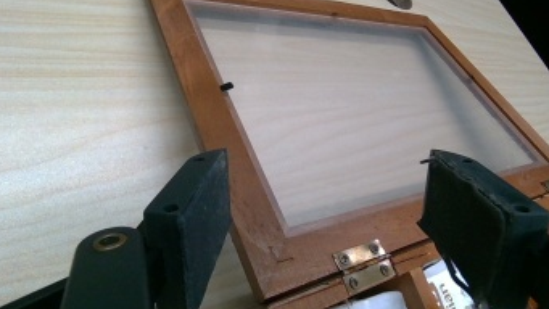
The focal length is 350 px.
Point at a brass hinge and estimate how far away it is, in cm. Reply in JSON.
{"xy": [363, 261], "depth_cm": 13.4}
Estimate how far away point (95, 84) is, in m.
0.171
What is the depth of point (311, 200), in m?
0.197
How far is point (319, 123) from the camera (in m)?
0.228
